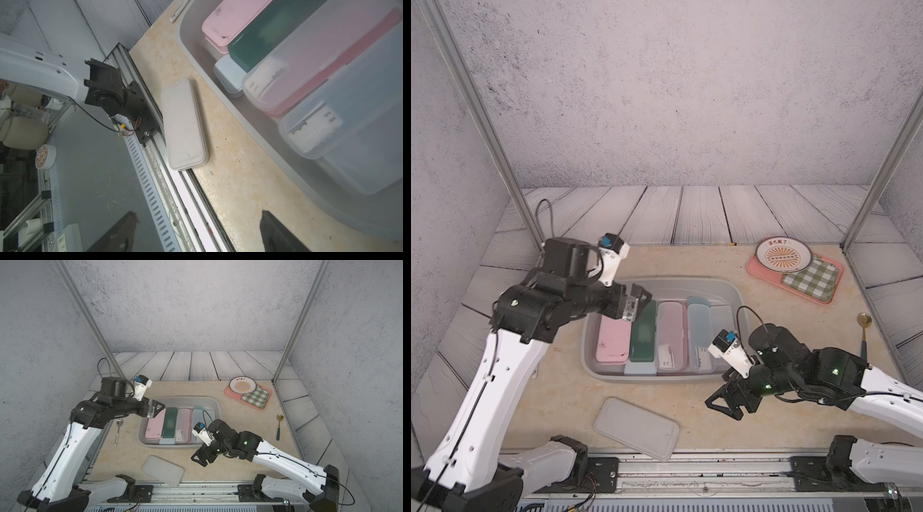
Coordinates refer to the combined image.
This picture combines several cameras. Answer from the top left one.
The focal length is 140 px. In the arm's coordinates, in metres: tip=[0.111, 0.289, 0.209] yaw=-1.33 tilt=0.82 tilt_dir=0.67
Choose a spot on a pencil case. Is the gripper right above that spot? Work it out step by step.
Pencil case: at (185, 124)
Spot straight below the gripper: (241, 188)
Offset right in the picture ≈ -0.112 m
Offset up in the picture ≈ 0.123 m
Picture right, in the arm's axes = (cos(yaw), sin(yaw)) = (cos(-1.33), sin(-1.33)) = (0.238, -0.971)
Picture up, in the arm's axes = (-sin(yaw), cos(yaw)) = (0.971, 0.238)
Move = offset right × picture right + offset up × picture up = -0.112 × (0.238, -0.971) + 0.123 × (0.971, 0.238) = (0.093, 0.138) m
Goal = tip + move = (0.111, 0.289) + (0.093, 0.138) = (0.204, 0.427) m
Length of the move = √(0.093² + 0.138²) = 0.166 m
Lined up (within 0.02 m)? 0.166 ≥ 0.02, so no
